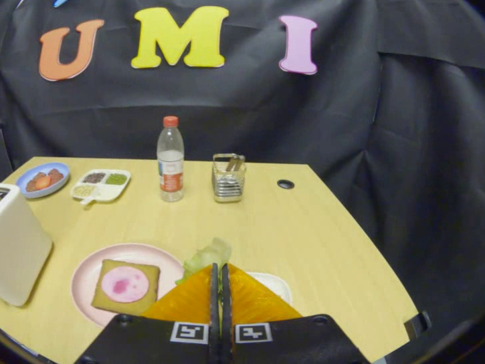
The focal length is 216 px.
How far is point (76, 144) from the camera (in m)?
0.749
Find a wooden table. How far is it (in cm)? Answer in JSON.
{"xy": [330, 247], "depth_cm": 41.2}
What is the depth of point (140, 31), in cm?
60.0
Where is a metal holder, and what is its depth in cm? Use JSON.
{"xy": [228, 179], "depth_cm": 54.8}
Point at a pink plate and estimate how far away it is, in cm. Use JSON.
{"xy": [83, 281], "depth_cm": 25.7}
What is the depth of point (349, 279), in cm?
31.9
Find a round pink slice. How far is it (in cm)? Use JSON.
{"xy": [125, 284], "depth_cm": 26.6}
